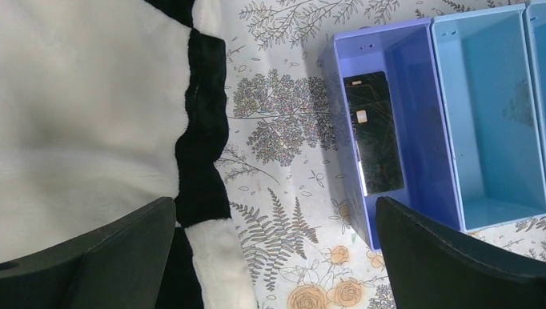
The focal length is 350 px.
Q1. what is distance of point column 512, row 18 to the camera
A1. 265 millimeters

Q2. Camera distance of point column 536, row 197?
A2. 271 millimeters

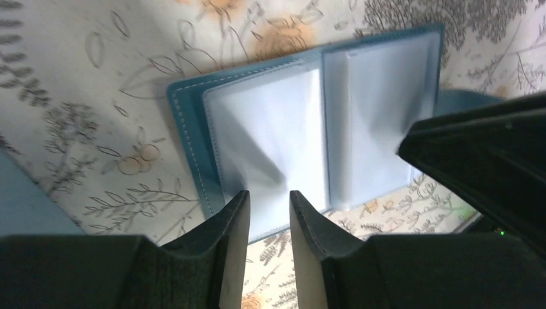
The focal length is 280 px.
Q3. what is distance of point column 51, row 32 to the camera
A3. 97 millimeters

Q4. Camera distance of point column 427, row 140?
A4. 130 millimeters

